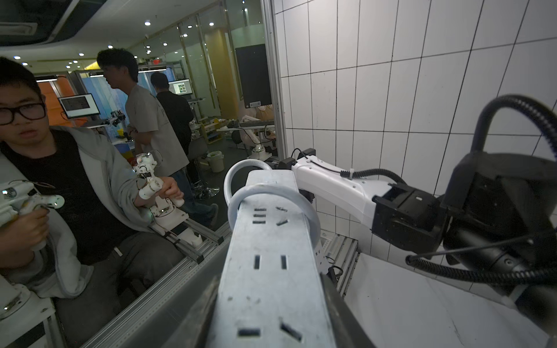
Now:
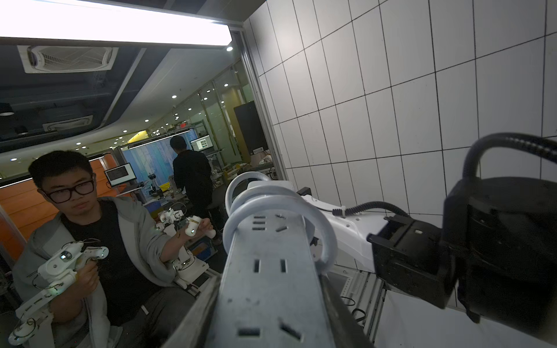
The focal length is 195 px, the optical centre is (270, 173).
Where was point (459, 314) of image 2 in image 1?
[418, 275]
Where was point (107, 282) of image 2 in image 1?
[74, 221]
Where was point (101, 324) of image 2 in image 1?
[70, 264]
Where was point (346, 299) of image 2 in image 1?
[325, 257]
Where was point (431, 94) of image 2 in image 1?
[458, 74]
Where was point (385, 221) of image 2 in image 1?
moved
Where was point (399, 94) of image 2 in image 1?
[426, 67]
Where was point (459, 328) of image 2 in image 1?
[416, 285]
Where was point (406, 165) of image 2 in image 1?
[410, 142]
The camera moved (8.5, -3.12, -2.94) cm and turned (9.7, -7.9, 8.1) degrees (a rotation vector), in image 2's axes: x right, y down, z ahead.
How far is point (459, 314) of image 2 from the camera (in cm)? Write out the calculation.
In image 1: (418, 275)
Lens distortion: small, but non-square pixels can throw off triangulation
Estimated depth ~ 52.7 cm
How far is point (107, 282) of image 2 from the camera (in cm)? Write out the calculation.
In image 1: (74, 221)
Lens distortion: small, but non-square pixels can throw off triangulation
Estimated depth ~ 81.4 cm
